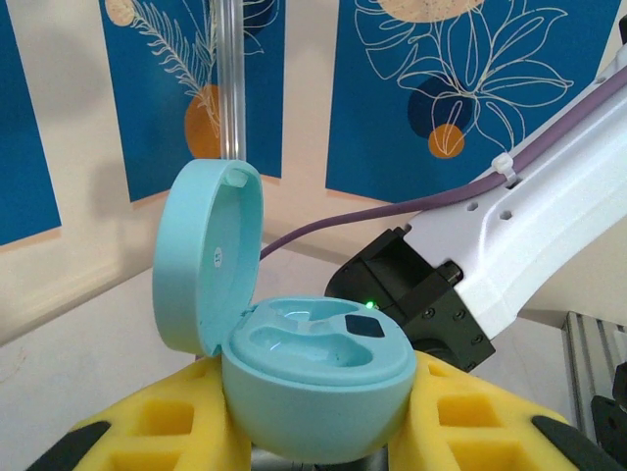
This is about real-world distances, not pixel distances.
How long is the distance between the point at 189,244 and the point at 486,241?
0.153 metres

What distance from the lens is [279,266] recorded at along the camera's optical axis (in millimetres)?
762

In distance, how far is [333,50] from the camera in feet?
2.333

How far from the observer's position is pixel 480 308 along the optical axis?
0.180 meters

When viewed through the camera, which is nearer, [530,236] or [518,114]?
[530,236]

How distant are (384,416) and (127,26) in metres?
0.714

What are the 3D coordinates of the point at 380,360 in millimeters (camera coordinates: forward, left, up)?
(70, -12, -23)

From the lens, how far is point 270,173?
0.873 metres

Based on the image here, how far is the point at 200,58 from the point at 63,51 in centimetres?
27.1

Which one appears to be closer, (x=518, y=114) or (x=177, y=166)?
(x=518, y=114)

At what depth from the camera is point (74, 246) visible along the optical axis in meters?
0.609

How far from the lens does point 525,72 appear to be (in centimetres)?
58.6

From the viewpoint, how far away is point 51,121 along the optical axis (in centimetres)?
53.5

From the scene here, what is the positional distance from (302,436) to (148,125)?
0.718 meters

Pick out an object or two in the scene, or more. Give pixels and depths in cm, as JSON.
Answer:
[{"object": "open teal charging case", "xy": [313, 389], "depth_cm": 6.1}]

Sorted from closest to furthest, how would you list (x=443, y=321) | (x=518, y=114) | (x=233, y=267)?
(x=233, y=267) < (x=443, y=321) < (x=518, y=114)

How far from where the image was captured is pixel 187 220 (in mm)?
62

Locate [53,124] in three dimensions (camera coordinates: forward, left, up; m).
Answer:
(0.539, 0.369, 0.156)
